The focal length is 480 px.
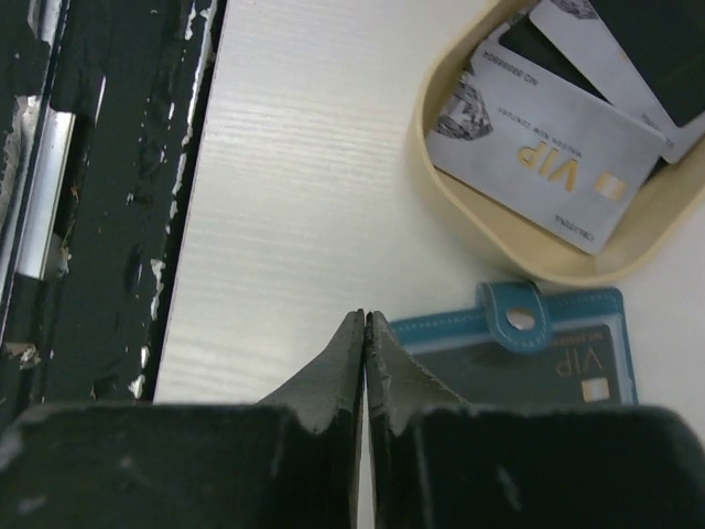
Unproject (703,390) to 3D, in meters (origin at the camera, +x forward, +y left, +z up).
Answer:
(0.199, -0.152, -0.055)

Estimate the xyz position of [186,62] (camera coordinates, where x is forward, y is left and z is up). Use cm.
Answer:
(20.2, 7.0, 8.5)

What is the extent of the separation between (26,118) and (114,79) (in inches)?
1.50

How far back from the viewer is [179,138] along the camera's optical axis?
0.661 feet

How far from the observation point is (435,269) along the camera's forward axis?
0.200 metres

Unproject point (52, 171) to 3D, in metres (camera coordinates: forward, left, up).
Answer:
(0.199, 0.123, 0.038)

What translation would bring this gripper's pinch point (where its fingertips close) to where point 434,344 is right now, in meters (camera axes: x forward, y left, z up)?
(0.042, -0.030, -0.015)

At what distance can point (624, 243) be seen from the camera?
0.620 feet

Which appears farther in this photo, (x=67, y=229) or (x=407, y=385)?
(x=67, y=229)

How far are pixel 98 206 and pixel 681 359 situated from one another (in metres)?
0.256

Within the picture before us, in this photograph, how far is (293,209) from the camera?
201mm

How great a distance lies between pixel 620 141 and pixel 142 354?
21.3 cm

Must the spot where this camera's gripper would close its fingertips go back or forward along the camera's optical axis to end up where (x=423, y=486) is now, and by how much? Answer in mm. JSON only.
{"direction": "back", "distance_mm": 118}

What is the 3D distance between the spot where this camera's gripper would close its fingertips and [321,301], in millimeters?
53

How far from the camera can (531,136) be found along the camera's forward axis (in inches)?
7.72

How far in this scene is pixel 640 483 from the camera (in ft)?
0.098

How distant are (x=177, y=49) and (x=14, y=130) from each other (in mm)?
74

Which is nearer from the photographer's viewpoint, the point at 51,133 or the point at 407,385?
the point at 407,385

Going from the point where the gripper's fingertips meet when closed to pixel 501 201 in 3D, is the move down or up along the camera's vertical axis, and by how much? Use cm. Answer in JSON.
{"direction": "up", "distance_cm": 4.4}

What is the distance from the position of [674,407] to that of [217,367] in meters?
0.196

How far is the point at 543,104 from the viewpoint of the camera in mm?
194

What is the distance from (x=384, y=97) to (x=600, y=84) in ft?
0.290

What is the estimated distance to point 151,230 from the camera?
20.0 centimetres

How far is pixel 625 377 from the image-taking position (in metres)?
0.192
